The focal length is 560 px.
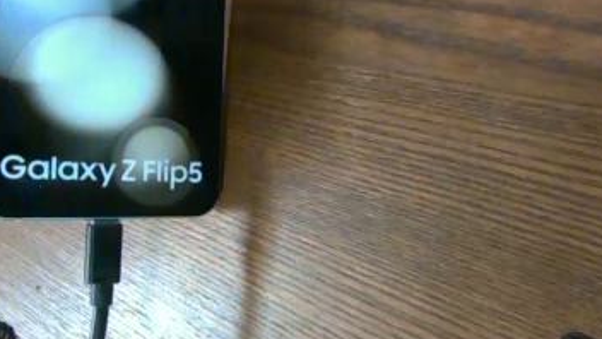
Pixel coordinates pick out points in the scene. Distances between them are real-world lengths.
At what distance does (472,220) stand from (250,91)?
0.084 m

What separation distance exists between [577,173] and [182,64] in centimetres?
11.0

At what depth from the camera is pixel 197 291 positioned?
0.626 ft

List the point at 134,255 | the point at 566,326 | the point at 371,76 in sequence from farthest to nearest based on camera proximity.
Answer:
1. the point at 134,255
2. the point at 371,76
3. the point at 566,326

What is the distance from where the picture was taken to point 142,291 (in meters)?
0.206

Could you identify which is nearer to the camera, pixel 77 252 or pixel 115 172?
pixel 115 172

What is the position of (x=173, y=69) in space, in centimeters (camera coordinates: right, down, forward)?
(-3.8, -3.0, 16.4)

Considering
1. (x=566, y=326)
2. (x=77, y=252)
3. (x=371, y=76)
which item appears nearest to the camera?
(x=566, y=326)

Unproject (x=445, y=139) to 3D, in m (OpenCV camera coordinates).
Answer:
(0.038, -0.008, 0.146)

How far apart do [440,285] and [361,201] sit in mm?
31

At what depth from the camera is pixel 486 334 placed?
0.136 metres

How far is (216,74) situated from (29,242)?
0.142m

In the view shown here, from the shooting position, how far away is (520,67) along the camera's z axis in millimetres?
136

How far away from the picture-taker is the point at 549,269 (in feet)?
0.424

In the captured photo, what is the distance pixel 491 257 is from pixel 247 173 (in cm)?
8.1

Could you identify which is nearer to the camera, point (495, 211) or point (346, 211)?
point (495, 211)

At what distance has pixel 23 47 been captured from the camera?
0.151 m

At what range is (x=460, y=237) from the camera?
5.57 inches

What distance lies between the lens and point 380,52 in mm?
158

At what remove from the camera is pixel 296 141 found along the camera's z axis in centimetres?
17.2

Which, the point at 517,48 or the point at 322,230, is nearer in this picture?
the point at 517,48

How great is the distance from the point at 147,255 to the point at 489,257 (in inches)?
4.90

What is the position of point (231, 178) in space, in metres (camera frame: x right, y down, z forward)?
(-0.023, 0.003, 0.186)
